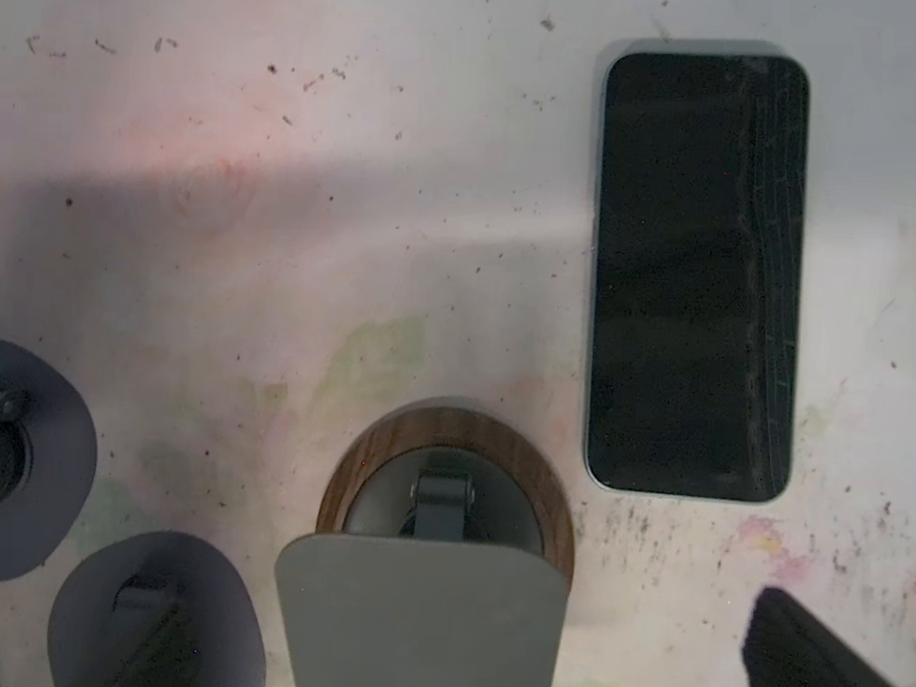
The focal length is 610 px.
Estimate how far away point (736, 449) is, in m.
0.214
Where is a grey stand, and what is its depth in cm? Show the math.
Pixel: (426, 619)
Edge pixels: (284, 621), (563, 621)
Size in pixels = 563 - 284 = 279 px
Real size ~ 7.0 cm
Depth = focal length * real size / size in pixels = 610 * 7.0 / 279 = 15.3 cm
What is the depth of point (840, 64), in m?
0.226
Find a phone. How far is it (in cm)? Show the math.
Pixel: (698, 260)
Edge pixels: (594, 270), (800, 280)
Size in pixels = sqrt((800 - 594)**2 + (280 - 270)**2) = 206 px
Real size ~ 7.1 cm
Depth = focal length * real size / size in pixels = 610 * 7.1 / 206 = 21.0 cm
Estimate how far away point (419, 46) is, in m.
0.237
